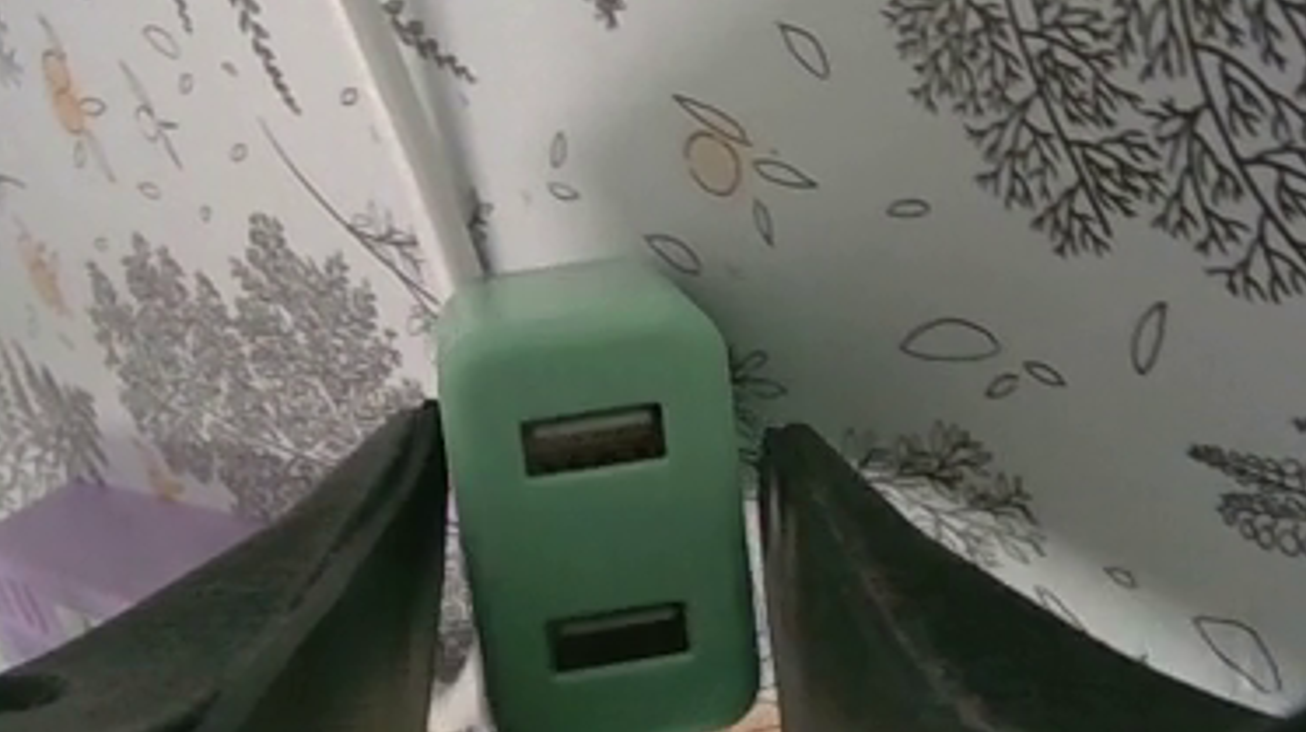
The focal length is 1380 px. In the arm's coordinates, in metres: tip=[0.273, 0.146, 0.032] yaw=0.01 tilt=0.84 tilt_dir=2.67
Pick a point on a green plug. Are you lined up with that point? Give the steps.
Green plug: at (603, 558)
Going straight down, the gripper lands at: (723, 375)
Gap right in the image ≈ 0.014 m, ignoring height (the point only appears left of the landing spot because of the viewpoint)
Gap up in the image ≈ 0.003 m
Image right, in the arm's axes = (cos(yaw), sin(yaw)) = (cos(0.01), sin(0.01)) = (1.000, 0.010)
Image up, in the arm's axes = (-sin(yaw), cos(yaw)) = (-0.010, 1.000)
Move = gap right × image right + gap up × image up = 0.014 × (1.000, 0.010) + 0.003 × (-0.010, 1.000) = (0.014, 0.003) m
New position = tip + move = (0.273, 0.146) + (0.014, 0.003) = (0.287, 0.149) m
Distance to move = √(0.014² + 0.003²) = 0.014 m
Lined up (within 0.02 m)? 0.014 < 0.02, so yes
